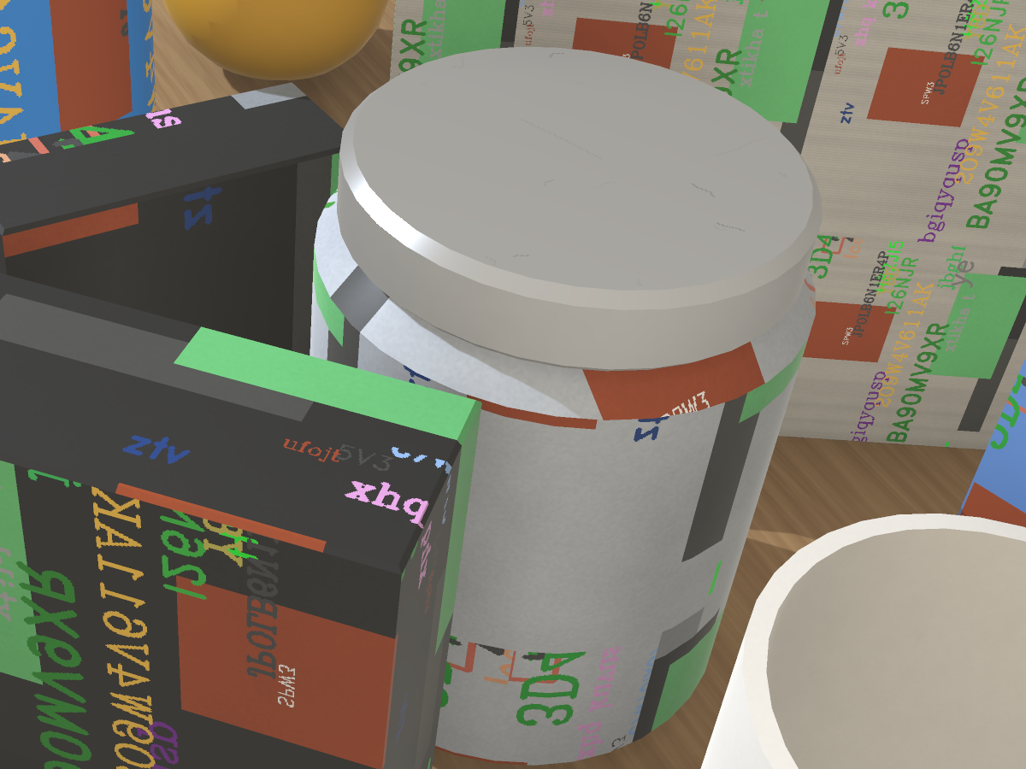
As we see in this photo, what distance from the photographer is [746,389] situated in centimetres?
22.8

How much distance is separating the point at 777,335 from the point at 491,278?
0.052 metres

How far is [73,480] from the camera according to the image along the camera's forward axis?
194mm

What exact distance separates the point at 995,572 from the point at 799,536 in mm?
129

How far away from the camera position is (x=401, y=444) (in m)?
0.206

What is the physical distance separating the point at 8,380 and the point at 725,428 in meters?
0.107

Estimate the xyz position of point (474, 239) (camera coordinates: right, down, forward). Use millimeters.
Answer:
(-6, -21, 216)

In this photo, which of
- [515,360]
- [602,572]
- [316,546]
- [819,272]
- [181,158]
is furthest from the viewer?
[819,272]

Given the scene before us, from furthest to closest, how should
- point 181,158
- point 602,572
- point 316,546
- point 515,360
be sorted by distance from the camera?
point 181,158 → point 602,572 → point 515,360 → point 316,546

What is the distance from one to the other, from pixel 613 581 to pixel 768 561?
96 mm

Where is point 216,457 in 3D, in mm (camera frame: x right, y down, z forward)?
(-40, 10, 200)

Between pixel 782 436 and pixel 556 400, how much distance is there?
159 millimetres

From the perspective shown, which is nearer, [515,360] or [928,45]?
[515,360]

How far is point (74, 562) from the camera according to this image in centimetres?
20.4

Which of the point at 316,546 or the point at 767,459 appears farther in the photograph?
the point at 767,459

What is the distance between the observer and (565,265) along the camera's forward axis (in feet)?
0.701

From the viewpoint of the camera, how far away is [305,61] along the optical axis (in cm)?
45.0

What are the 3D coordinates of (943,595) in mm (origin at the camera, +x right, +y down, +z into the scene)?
(63, 31, 213)

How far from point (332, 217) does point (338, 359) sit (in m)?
0.026

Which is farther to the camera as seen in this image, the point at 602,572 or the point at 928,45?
the point at 928,45

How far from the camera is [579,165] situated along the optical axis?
0.775 feet

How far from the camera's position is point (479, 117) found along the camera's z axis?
24.5 cm

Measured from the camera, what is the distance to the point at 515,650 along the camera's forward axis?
0.826 ft
